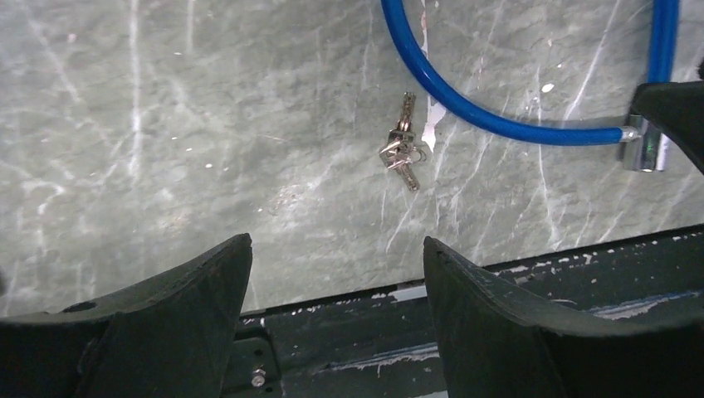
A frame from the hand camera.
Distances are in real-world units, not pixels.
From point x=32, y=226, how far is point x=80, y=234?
about 2.8 cm

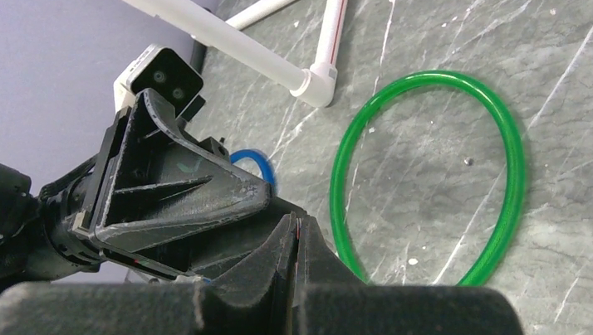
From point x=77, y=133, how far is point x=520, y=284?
about 72.4 cm

